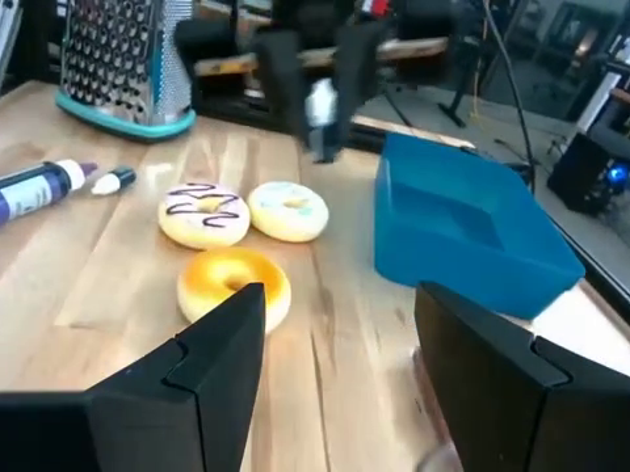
Out of the spot at pixel 586,74 and the spot at pixel 100,248, the one further from the camera is the spot at pixel 586,74.
By my estimate, the spot at pixel 244,396 is 0.08 m from the camera.
Of the spot at pixel 559,286 and the spot at pixel 289,98, the camera is closer to the spot at pixel 289,98.
Measured from the camera, the spot at pixel 576,245 is 0.56 m away.
The distance from the camera to the spot at pixel 206,22 is 0.27 m.
The distance separating the spot at pixel 576,245 and the spot at pixel 100,248 is roughly 0.56 m.
From the spot at pixel 289,98 to the spot at pixel 559,286 it is 0.29 m.
